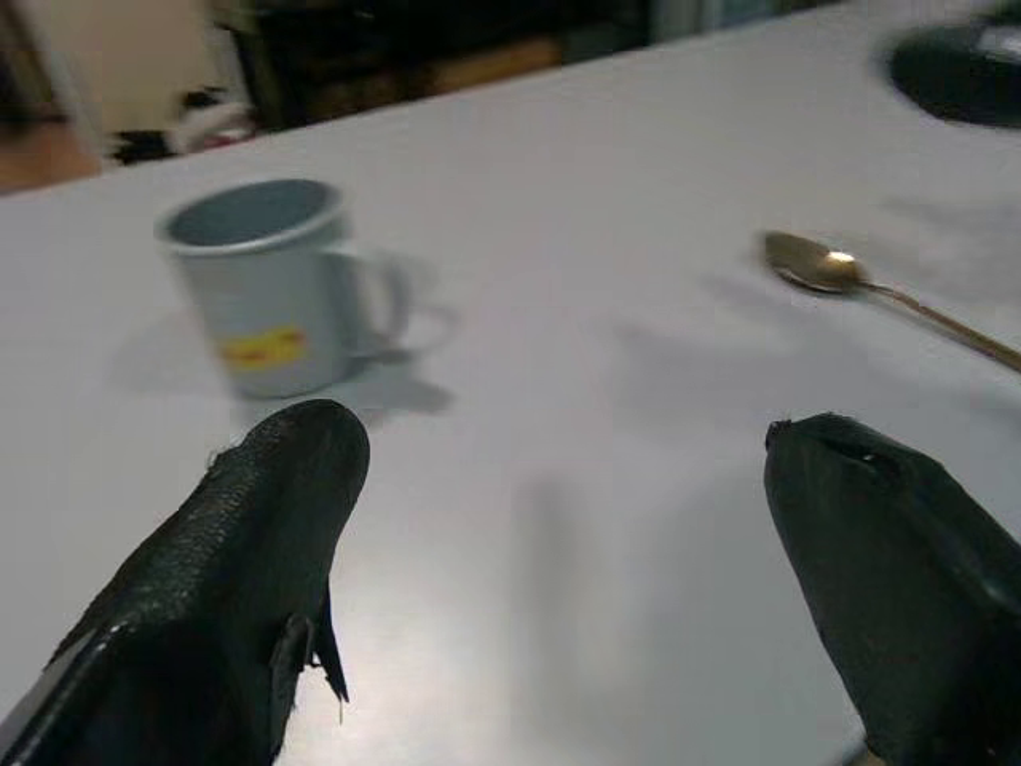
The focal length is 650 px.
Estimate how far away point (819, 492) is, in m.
0.09
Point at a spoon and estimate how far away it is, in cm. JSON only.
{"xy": [809, 264], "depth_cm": 34.6}
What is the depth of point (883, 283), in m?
0.34
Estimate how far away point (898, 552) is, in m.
0.07
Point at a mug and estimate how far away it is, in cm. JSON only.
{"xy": [278, 280], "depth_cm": 26.5}
